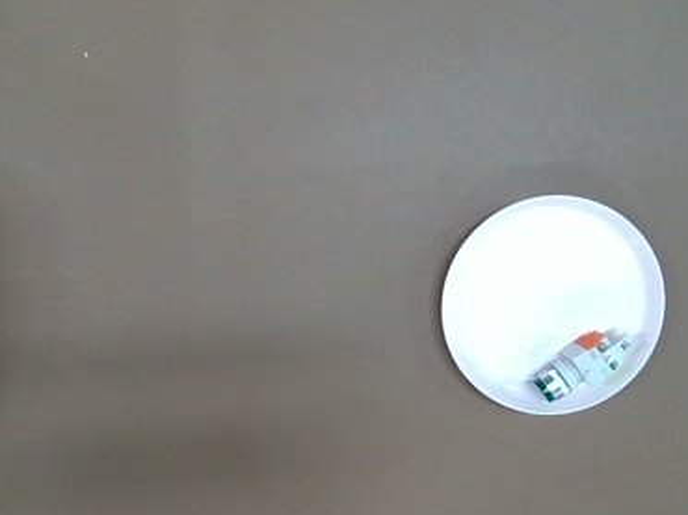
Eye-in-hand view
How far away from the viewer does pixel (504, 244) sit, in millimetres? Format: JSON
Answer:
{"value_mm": 624}
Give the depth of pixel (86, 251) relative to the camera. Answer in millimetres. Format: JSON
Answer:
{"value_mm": 620}
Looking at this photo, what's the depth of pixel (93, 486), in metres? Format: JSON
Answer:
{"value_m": 0.630}
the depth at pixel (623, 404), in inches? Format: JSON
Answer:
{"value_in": 25.0}
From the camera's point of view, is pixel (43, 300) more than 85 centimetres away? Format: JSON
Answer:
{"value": false}
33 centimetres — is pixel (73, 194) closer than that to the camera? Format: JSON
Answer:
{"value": false}
